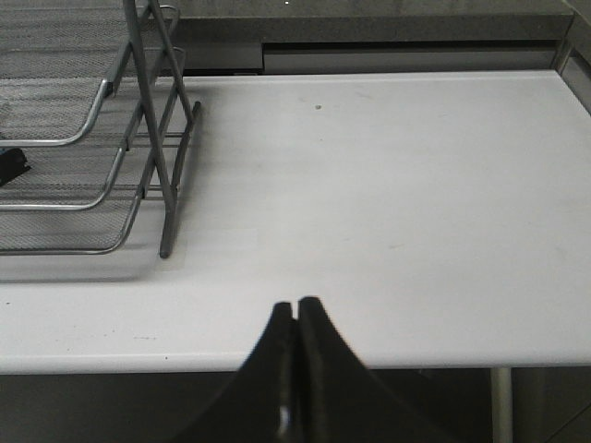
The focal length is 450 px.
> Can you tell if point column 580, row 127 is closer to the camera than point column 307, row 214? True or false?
False.
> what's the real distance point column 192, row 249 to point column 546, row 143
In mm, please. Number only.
479
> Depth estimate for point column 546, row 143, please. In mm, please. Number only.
610
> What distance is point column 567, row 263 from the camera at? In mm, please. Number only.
474
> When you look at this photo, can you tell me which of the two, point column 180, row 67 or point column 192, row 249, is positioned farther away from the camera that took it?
point column 180, row 67
